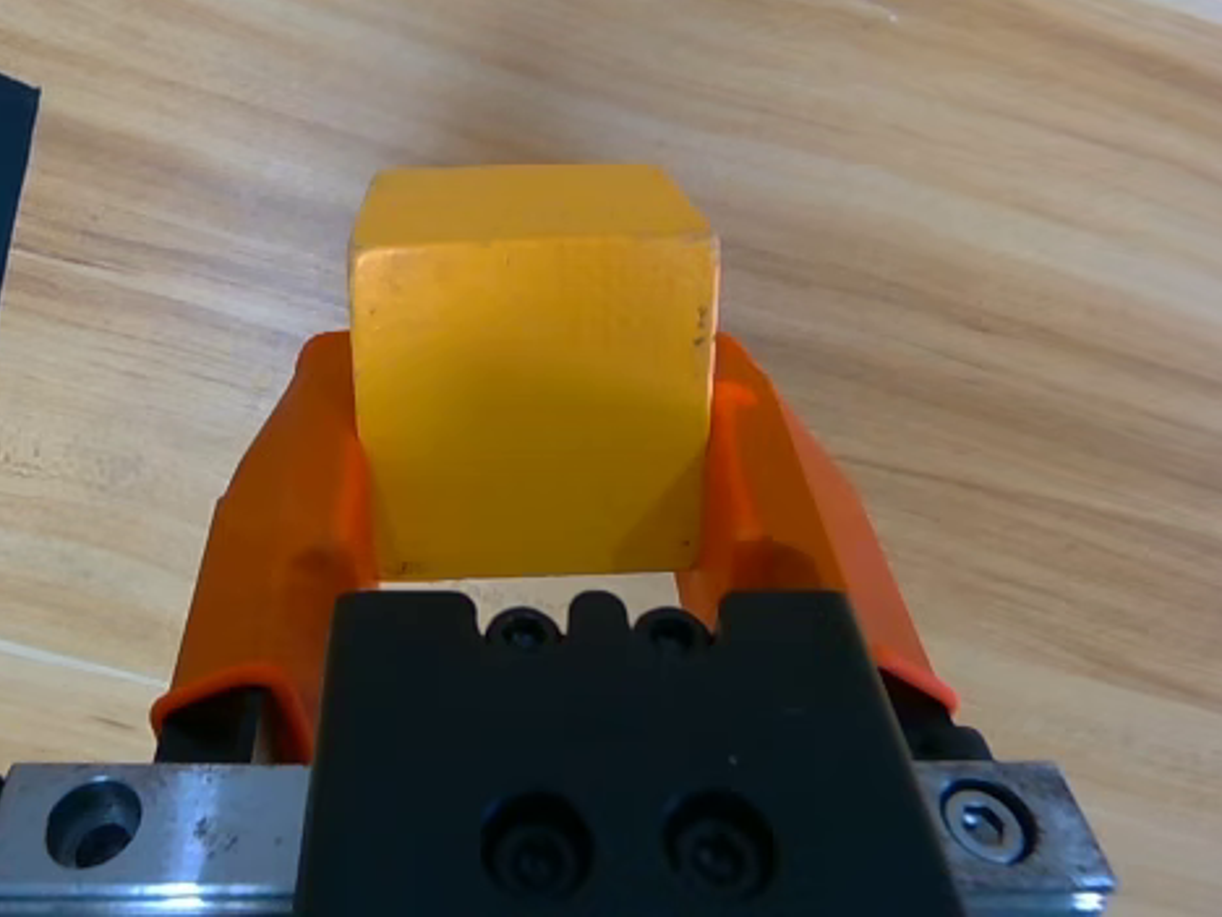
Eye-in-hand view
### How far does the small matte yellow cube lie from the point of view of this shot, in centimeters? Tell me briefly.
It's about 10.7 centimetres away.

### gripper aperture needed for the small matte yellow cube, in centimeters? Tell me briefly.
Roughly 3.8 centimetres.

